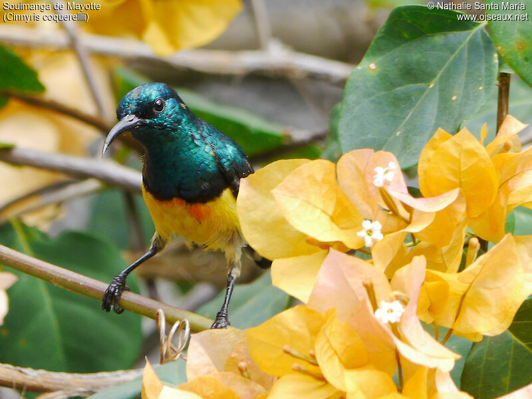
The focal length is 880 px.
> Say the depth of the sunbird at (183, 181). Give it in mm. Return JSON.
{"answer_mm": 240}
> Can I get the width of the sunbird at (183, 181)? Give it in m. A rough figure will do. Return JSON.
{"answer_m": 0.03}
